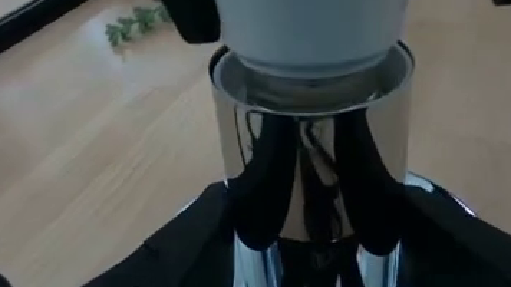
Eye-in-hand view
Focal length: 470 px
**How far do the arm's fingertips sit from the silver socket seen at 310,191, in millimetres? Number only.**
30

